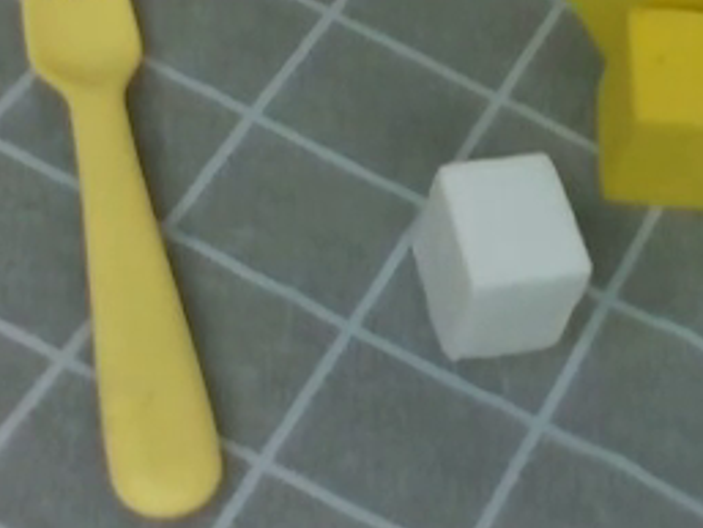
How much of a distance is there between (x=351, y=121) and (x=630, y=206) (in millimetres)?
75

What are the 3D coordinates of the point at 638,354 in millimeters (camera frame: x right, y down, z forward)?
(70, 22, 401)

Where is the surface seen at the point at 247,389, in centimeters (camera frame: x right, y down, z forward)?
(-2.3, 2.8, 38.0)

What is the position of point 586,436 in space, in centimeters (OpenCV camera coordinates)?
(5.5, 4.1, 38.7)

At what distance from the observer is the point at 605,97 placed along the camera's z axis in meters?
0.427

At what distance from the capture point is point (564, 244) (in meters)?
0.370

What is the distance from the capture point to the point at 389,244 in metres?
0.406

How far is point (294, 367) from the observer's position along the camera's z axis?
38.5 centimetres

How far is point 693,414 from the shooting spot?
39.4 cm

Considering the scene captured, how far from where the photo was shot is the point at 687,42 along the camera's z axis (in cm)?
40.7

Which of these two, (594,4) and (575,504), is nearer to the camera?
(575,504)

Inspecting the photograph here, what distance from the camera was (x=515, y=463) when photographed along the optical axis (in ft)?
1.249

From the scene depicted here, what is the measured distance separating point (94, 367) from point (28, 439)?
2.1cm

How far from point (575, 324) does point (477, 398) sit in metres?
0.034

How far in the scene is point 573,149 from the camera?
43.1 centimetres

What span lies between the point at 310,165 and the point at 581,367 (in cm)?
8.4

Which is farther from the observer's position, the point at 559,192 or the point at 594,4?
the point at 594,4

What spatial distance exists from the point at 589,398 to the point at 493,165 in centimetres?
6.2

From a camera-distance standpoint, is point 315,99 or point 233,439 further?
point 315,99

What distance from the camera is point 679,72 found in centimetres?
40.3

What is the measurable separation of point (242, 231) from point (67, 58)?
61mm
